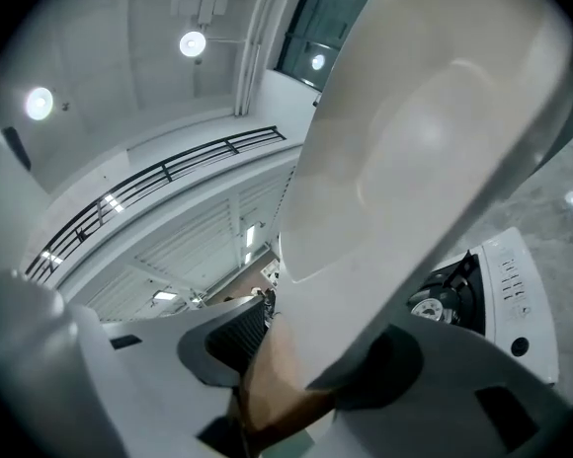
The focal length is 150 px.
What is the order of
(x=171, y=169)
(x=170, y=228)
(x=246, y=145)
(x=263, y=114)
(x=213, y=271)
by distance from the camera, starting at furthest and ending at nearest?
(x=213, y=271) → (x=263, y=114) → (x=246, y=145) → (x=171, y=169) → (x=170, y=228)

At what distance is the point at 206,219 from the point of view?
2.541 metres

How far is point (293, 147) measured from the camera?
268.8 cm

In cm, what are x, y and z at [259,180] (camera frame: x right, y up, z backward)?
(-44.5, 78.8, -234.1)

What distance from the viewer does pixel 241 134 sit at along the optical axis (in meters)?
2.742

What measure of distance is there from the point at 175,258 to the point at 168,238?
74.7 cm

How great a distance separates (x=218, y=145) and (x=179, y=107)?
190.7cm

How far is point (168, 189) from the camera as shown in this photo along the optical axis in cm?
157.8

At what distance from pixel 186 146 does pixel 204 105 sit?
5.046 ft

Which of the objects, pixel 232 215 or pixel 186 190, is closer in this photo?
pixel 186 190

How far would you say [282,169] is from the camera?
8.395 ft

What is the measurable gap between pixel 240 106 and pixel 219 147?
1.641 meters

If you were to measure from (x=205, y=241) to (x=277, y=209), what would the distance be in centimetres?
245.2

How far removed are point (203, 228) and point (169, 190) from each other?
3.850 feet

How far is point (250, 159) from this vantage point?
7.065ft

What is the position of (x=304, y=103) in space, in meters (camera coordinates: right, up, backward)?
(0.314, 2.439, -2.359)

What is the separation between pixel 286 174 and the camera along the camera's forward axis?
3.333m

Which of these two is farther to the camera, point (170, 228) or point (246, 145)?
point (246, 145)

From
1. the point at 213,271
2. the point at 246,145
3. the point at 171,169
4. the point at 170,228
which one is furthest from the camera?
the point at 213,271

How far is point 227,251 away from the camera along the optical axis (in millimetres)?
4363

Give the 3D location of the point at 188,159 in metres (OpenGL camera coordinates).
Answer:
(-1.689, 1.168, -2.184)

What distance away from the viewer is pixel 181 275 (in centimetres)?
330.4

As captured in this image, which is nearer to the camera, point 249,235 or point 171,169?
point 171,169
